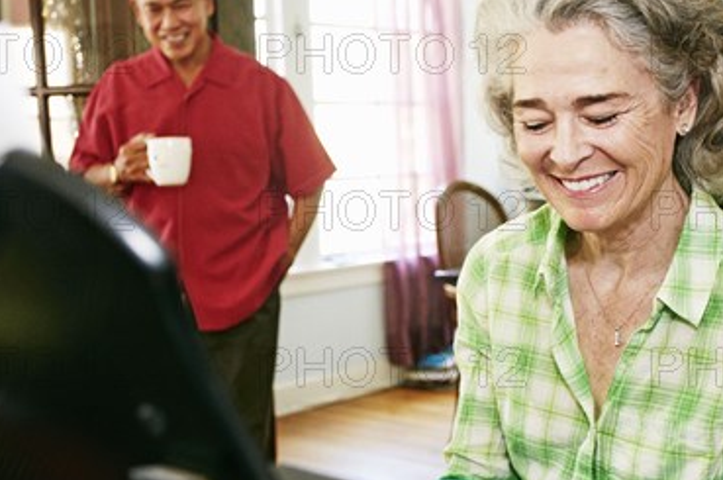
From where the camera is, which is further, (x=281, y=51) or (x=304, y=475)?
(x=281, y=51)

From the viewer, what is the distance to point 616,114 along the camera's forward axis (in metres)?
1.11

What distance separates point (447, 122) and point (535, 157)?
402 cm

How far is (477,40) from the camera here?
4.25ft

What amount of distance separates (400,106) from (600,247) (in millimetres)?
3810

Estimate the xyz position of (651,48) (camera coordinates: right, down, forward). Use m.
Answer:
(0.31, -0.20, 1.10)

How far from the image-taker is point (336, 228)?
4881 mm

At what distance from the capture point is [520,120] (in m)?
1.16

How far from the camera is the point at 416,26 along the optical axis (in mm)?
4996

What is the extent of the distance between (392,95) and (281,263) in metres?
2.43

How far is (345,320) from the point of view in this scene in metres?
4.84

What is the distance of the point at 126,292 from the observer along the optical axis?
295 millimetres

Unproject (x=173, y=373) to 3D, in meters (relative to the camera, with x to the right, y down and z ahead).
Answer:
(-0.05, 0.04, 0.29)

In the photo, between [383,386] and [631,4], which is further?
[383,386]

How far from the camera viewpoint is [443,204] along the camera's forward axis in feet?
12.5

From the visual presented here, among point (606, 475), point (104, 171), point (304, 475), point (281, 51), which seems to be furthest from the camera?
point (281, 51)

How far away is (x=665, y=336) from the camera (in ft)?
3.52

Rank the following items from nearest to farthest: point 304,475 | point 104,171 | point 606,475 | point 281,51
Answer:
point 304,475 → point 606,475 → point 104,171 → point 281,51

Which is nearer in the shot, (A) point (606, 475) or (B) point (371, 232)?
(A) point (606, 475)

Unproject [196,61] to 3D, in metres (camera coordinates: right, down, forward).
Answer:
(-0.38, -0.42, 2.53)

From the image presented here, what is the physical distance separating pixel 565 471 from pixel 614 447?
0.22 ft

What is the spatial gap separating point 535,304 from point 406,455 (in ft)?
9.22

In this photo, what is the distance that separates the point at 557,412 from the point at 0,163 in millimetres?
900
